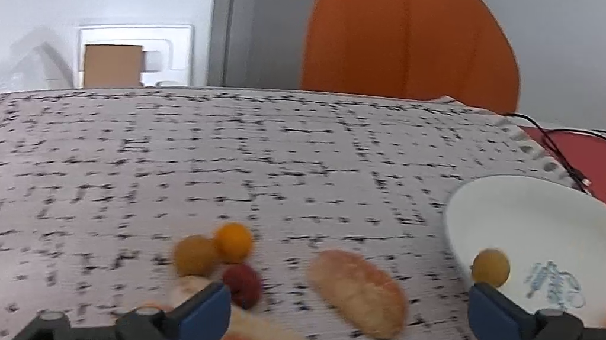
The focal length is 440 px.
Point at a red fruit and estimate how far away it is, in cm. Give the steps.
Position in the image: (241, 279)
Edge pixels: (234, 265), (254, 306)
Apparent size = √((254 − 234)² + (306 − 265)²) = 46 px
Actual size ≈ 2.5 cm
Distance = focal length × actual size / apparent size = 440 × 2.5 / 46 = 23.9 cm
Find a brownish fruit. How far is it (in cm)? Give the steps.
Position in the image: (195, 255)
Edge pixels: (195, 235), (195, 275)
Apparent size = 275 − 235 = 40 px
Actual size ≈ 2.3 cm
Distance = focal length × actual size / apparent size = 440 × 2.3 / 40 = 25.3 cm
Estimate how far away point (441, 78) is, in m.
0.860
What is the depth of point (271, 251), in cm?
27.9
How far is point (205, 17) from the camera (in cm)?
152.4
